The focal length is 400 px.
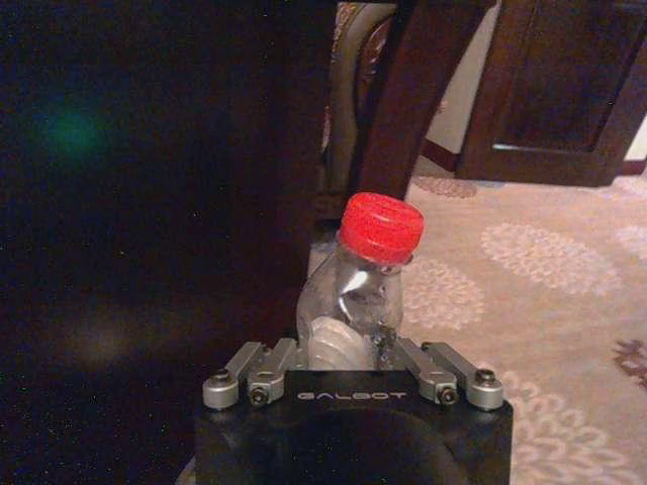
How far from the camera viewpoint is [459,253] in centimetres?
129.6

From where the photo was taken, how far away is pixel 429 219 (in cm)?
148.6

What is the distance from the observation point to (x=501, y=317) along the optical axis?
102.8cm

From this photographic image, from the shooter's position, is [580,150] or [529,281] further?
[580,150]

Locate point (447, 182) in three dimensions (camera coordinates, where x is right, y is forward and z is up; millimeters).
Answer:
(602, 1853, 295)

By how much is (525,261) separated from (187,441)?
114.2cm

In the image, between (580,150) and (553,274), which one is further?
(580,150)

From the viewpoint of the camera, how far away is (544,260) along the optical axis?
4.299ft

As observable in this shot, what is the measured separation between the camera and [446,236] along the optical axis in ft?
4.524

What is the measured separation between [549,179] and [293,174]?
1680mm

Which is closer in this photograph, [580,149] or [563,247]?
[563,247]

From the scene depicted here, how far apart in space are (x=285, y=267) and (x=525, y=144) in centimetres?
151.7

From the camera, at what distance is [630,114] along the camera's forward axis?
6.007 ft

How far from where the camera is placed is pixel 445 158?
2020 millimetres

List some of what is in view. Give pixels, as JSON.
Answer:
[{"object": "bottle", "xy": [357, 294]}]

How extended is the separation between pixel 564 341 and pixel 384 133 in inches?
33.62

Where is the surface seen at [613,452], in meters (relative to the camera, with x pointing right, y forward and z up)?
(0.542, 0.723, -0.382)

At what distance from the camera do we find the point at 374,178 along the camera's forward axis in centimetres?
44.6
